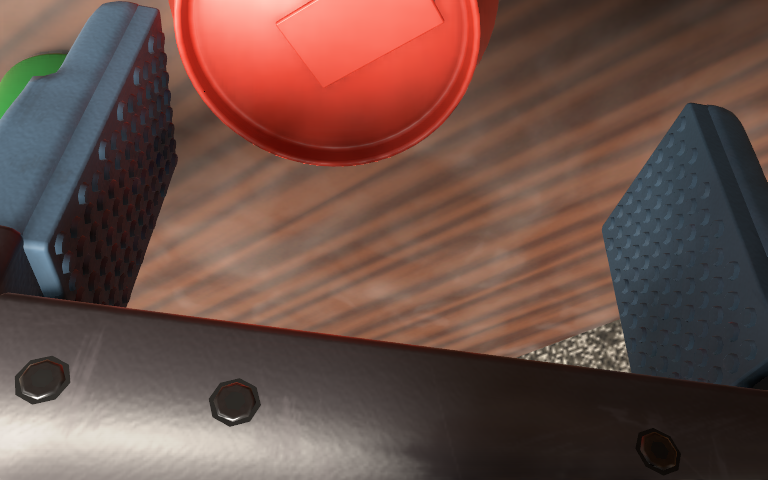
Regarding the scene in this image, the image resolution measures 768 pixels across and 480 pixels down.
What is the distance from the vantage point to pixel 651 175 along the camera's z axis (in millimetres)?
129

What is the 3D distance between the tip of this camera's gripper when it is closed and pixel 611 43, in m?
0.151

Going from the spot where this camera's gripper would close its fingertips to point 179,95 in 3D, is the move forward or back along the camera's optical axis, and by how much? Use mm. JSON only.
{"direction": "forward", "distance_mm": 123}

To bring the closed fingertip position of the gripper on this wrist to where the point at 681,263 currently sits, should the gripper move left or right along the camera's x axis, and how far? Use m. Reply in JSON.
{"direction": "right", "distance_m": 0.046}

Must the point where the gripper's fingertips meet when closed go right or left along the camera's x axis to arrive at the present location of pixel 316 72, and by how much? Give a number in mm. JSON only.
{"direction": "left", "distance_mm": 18}

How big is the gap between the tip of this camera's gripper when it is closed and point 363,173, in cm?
16.1

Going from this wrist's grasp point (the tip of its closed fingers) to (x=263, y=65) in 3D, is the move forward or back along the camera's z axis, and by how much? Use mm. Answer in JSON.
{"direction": "back", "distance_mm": 18}

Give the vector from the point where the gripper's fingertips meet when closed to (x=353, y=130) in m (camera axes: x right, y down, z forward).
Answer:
(-0.012, 0.001, -0.008)

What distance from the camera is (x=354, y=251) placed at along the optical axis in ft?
1.086

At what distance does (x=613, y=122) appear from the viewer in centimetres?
27.6

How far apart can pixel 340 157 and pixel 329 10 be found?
0.029 meters

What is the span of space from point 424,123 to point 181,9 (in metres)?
0.045

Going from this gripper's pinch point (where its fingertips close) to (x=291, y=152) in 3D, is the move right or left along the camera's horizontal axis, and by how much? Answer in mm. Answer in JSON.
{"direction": "left", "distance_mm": 23}

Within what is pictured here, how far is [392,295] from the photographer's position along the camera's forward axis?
362mm

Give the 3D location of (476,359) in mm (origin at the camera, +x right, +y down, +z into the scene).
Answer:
(10, 13, 70)

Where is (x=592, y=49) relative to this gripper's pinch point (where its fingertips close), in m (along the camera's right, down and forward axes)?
(0.073, -0.051, 0.118)

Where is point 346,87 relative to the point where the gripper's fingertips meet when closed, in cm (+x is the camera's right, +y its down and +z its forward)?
(-1.3, -0.6, -1.5)

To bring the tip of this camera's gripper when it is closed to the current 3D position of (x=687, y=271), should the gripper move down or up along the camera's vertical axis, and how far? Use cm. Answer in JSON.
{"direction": "down", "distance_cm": 2.7}

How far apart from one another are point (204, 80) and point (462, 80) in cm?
4.5

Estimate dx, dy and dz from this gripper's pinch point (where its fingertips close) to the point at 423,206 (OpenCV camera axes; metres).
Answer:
(0.013, 0.005, 0.179)
